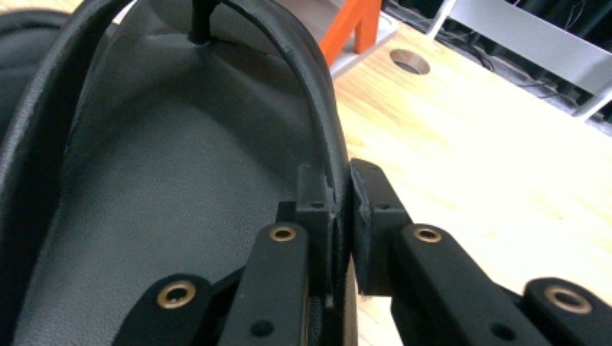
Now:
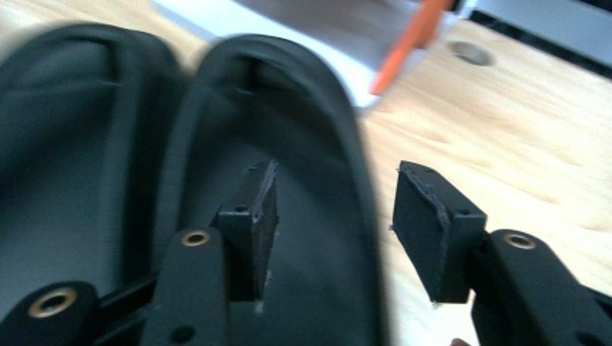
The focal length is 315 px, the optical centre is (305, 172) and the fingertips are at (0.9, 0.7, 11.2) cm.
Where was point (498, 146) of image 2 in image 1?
[414, 152]
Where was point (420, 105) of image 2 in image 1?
[346, 109]
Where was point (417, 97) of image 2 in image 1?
[344, 100]
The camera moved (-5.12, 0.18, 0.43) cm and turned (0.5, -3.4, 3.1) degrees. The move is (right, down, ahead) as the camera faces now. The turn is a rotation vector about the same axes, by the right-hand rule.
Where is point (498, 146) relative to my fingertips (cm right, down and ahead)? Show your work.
Match in image 1: (414, 152)
Lens distortion: small
Corrected for the turn = (414, 152) rotated by (-0.5, 3.4, -3.1) degrees = (434, 148)
Disparity in x = 434 − 498 = -64 px
Pixels from centre = 434 − 305 = 129 px
Depth = (focal length × move right − pixels from centre × move ahead) / disparity = (315 × (-5.12) − 129 × 0.43) / (-64) = (-1612.8 − 55.47) / (-64) = -1668.27 / (-64) = 26.1 cm
Right of the camera ≈ 16.2 cm
Down from the camera ≈ -2.2 cm
From the fingertips = (right, down, depth) − fingertips = (16.2, -2.2, 26.1) − (0.9, 0.7, 11.2) = (15.3, -2.9, 14.9) cm
Between the fingers? no
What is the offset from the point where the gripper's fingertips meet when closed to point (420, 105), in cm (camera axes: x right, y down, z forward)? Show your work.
Match in image 1: (346, 109)
Lens distortion: small
Corrected for the turn = (346, 109) rotated by (-0.5, 3.4, -3.1) degrees = (362, 109)
Disparity in x = 362 − 420 = -58 px
Pixels from centre = 362 − 305 = 57 px
Depth = (focal length × move right − pixels from centre × move ahead) / disparity = (315 × (-5.12) − 57 × 0.43) / (-58) = (-1612.8 − 24.51) / (-58) = -1637.31 / (-58) = 28.2 cm
Right of the camera = (x − centre x) × depth / focal length = (420 − 305) × 28.2 / 315 = 10.3 cm
Down from the camera = (y − centre y) × depth / focal length = (105 − 172) × 28.2 / 315 = -6.0 cm
From the fingertips = (right, down, depth) − fingertips = (10.3, -6.0, 28.2) − (0.9, 0.7, 11.2) = (9.4, -6.7, 17.0) cm
Between the fingers? no
